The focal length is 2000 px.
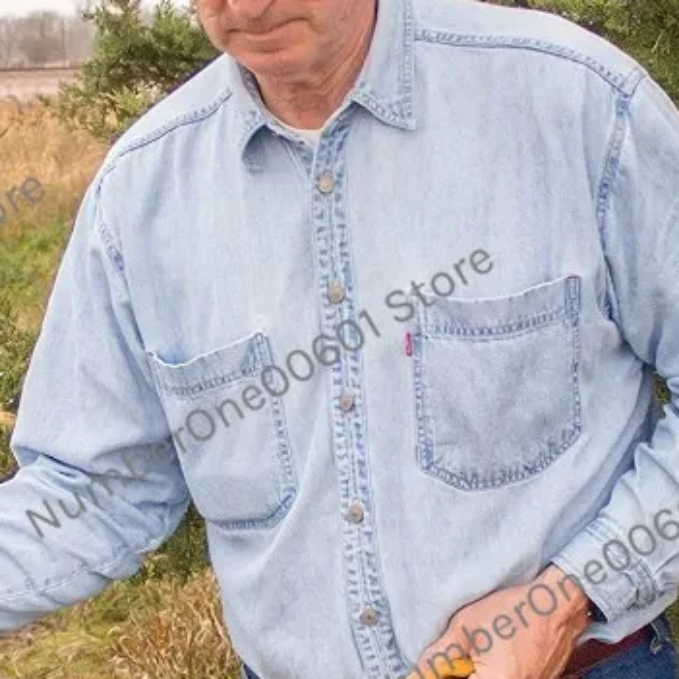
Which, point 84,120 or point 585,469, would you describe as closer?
point 585,469

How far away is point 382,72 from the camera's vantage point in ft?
7.40

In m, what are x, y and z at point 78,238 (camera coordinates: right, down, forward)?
(-0.31, -0.12, 2.40)

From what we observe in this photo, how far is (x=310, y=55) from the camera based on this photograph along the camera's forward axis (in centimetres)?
220

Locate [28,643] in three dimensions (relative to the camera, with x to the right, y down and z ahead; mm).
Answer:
(-912, 890, 5796)

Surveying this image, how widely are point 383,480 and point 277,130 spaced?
0.41m

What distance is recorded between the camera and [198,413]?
2.34 metres

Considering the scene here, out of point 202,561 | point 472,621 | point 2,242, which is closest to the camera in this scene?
point 472,621

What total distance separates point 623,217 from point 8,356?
188cm

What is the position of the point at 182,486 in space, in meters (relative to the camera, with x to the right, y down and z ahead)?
(-0.20, 0.19, 2.53)

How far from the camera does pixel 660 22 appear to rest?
3.18 m

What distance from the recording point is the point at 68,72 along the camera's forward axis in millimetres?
7709

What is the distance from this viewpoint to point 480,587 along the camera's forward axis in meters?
2.24

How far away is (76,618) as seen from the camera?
5835 millimetres

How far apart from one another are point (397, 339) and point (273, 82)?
32 centimetres

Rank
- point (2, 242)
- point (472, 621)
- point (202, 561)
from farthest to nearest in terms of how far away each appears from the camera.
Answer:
point (2, 242)
point (202, 561)
point (472, 621)

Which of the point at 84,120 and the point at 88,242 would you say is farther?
the point at 84,120

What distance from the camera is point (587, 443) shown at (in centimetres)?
227

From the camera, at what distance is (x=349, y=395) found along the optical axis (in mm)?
2239

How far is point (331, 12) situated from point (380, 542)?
0.59 meters

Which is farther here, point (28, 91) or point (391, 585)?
point (28, 91)

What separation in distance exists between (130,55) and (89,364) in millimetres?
1712

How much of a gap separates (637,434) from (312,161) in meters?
0.49
